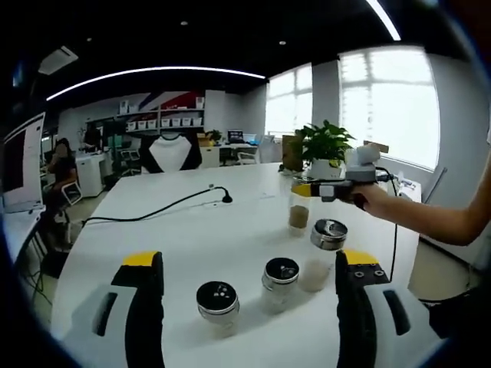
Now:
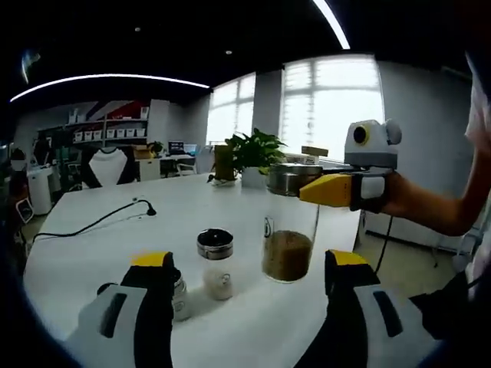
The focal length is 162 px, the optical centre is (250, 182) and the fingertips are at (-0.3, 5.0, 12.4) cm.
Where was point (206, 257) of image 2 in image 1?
[319, 247]
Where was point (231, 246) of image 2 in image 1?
[345, 237]
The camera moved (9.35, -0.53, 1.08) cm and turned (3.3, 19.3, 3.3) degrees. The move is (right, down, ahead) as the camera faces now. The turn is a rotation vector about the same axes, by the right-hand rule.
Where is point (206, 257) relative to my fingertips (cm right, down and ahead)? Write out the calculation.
Same point in image 1: (319, 247)
Lens distortion: too large to triangulate
Depth by eye ≈ 19.9 cm
Right of the camera ≈ -6.0 cm
Down from the camera ≈ 10.4 cm
Offset = (right, down, depth) - fingertips = (-6.0, 10.4, 19.9) - (-0.3, 5.0, 12.4) = (-5.7, 5.4, 7.5) cm
Would the fingertips close on that exact spot? no
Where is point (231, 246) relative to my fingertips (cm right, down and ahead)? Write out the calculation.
Same point in image 1: (345, 237)
Lens distortion: too large to triangulate
Depth by eye ≈ 21.0 cm
Right of the camera ≈ -2.7 cm
Down from the camera ≈ 8.8 cm
Offset = (right, down, depth) - fingertips = (-2.7, 8.8, 21.0) - (-0.3, 5.0, 12.4) = (-2.4, 3.8, 8.6) cm
Would the fingertips close on that exact spot? no
